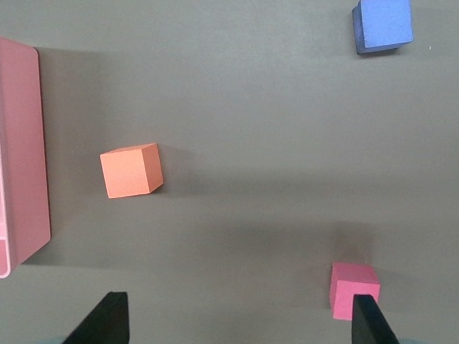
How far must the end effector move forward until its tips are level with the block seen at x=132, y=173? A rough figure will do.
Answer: 35 cm
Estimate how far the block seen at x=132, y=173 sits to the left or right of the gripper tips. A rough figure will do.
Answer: left: 17 cm
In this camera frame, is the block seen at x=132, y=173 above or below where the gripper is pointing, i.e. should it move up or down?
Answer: up
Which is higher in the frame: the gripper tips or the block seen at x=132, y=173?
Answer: the block seen at x=132, y=173
